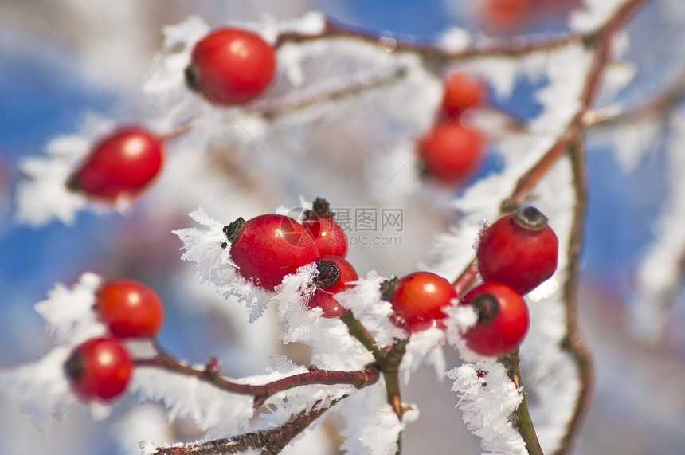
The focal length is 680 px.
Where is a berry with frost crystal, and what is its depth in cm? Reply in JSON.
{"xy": [119, 165], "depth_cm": 11.4}
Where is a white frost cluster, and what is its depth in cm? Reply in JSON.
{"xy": [56, 176], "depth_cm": 11.5}
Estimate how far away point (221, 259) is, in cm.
7.3
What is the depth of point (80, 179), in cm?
11.4
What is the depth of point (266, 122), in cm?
13.1
